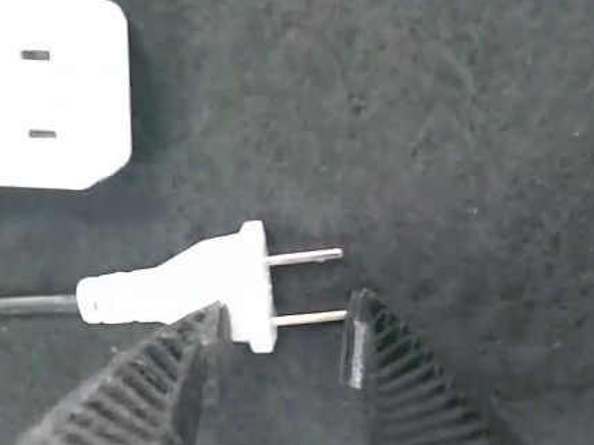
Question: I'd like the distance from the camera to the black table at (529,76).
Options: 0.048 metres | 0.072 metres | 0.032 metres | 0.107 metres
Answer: 0.107 metres

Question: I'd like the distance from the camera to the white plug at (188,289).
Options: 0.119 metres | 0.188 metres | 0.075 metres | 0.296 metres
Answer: 0.119 metres

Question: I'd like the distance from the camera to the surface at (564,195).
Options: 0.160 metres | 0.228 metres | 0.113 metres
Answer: 0.113 metres

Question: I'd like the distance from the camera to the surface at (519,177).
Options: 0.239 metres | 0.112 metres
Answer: 0.112 metres

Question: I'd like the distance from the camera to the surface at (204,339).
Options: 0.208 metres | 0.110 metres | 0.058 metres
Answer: 0.110 metres

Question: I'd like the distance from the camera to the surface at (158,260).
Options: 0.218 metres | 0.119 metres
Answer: 0.119 metres

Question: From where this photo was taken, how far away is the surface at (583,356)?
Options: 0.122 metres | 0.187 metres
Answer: 0.122 metres

